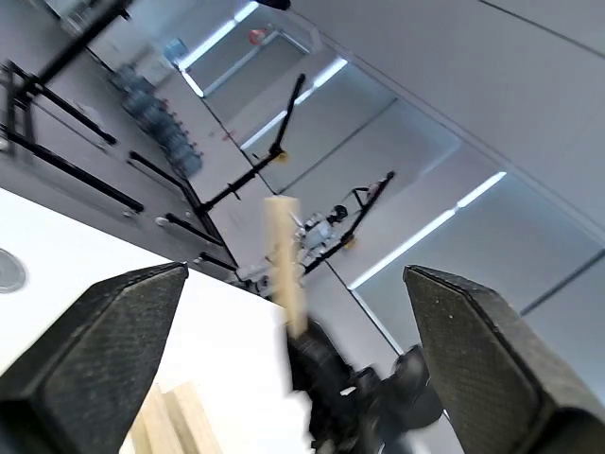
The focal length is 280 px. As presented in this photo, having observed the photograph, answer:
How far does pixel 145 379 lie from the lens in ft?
0.242

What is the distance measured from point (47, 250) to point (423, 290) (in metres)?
0.427

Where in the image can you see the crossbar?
(283, 251)

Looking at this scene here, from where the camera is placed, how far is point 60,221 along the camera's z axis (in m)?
0.393

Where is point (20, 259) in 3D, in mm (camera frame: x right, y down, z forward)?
(-300, 12, 304)

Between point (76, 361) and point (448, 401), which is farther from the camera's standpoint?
point (448, 401)

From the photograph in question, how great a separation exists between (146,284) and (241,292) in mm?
733

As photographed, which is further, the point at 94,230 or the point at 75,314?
the point at 94,230

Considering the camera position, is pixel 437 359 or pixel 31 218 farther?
pixel 31 218

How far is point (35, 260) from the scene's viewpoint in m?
0.319

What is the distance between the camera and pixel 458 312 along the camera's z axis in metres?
0.069

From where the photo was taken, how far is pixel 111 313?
0.202 feet

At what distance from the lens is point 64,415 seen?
0.047m

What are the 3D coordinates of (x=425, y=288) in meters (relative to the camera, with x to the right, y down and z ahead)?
(0.037, 0.012, 0.086)

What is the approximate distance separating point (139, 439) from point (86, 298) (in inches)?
11.18

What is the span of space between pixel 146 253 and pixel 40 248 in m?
0.185

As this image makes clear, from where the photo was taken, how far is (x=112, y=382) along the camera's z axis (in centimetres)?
6.2

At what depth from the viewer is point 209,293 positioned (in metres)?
0.620
